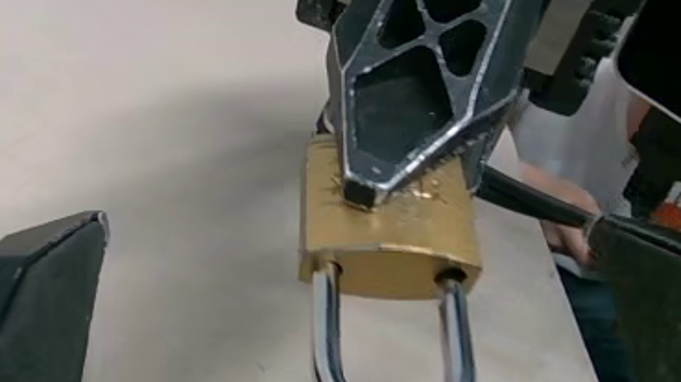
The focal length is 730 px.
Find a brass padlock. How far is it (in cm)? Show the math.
Position in the image: (408, 250)
Edge pixels: (314, 289), (465, 289)
Span in pixels = 465 - 314 = 151 px
Actual span ≈ 2.1 cm
Distance = focal length × actual span / span in pixels = 730 × 2.1 / 151 = 10.2 cm
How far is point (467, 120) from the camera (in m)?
0.102
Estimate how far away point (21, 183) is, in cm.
23.9
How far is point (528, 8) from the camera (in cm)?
11.9
